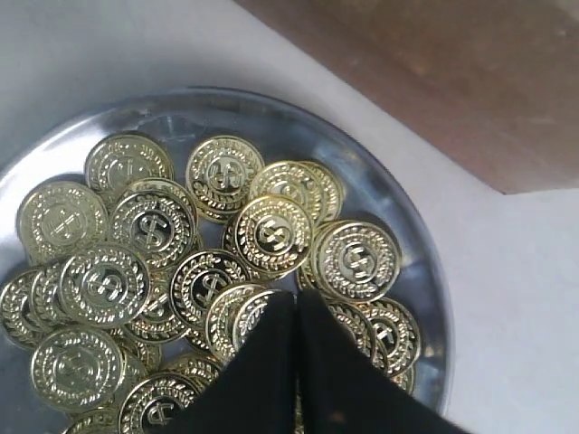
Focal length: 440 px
shallower of pixel (545,205) and pixel (120,251) = pixel (120,251)
3D dist pixel (144,64) to pixel (500,284) (centimeters) = 18.9
measured distance pixel (545,205) to pixel (120,251) (centimeters) = 19.4
pixel (209,279) distance to camera (centimeters) = 18.7
spatial distance pixel (378,265) to pixel (232,272) (centimeters) = 6.2
depth to pixel (378,265) (centimeters) = 19.2
distance camera to pixel (232,272) (centimeters) = 18.9
